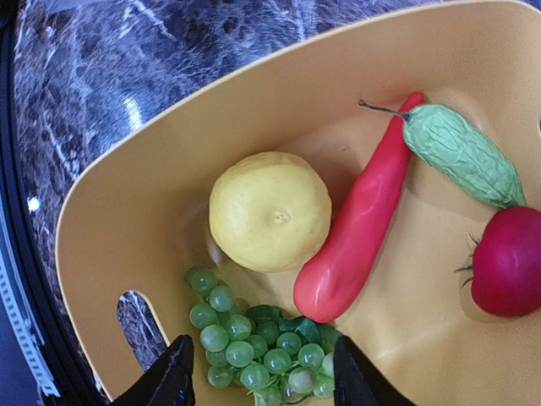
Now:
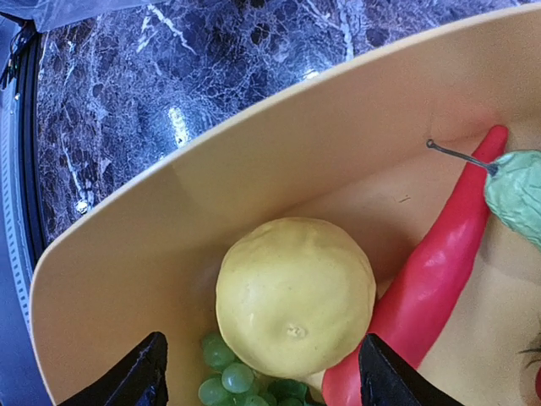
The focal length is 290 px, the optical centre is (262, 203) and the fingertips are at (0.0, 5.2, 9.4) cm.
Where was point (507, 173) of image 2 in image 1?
[418, 119]
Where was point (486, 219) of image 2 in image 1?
[408, 159]
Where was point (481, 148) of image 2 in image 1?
[402, 107]
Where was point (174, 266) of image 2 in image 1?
[166, 203]
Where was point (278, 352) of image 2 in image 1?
[268, 238]
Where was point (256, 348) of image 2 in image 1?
[250, 239]
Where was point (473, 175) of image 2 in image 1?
[396, 125]
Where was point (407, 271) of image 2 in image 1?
[352, 195]
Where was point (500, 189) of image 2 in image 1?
[413, 131]
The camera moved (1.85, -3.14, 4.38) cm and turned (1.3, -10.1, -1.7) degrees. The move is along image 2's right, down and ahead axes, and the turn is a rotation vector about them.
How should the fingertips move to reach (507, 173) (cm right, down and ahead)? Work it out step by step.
In image 1: (418, 119)
Lens distortion: too large to triangulate
Depth ≈ 8.9 cm
Right of the camera ≈ 10.1 cm
Down from the camera ≈ -1.2 cm
Offset = (right, down, depth) - fingertips = (10.1, -1.2, 8.9) - (0.0, 5.2, 9.4) = (10.1, -6.4, -0.5) cm
Between the fingers? no
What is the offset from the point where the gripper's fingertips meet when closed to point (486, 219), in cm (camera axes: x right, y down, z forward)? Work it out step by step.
In image 1: (408, 159)
Lens distortion: too large to triangulate
Depth ≈ 11.3 cm
Right of the camera ≈ 11.0 cm
Down from the camera ≈ 0.8 cm
Offset = (right, down, depth) - fingertips = (11.0, 0.8, 11.3) - (0.0, 5.2, 9.4) = (11.0, -4.4, 1.9) cm
Between the fingers? no
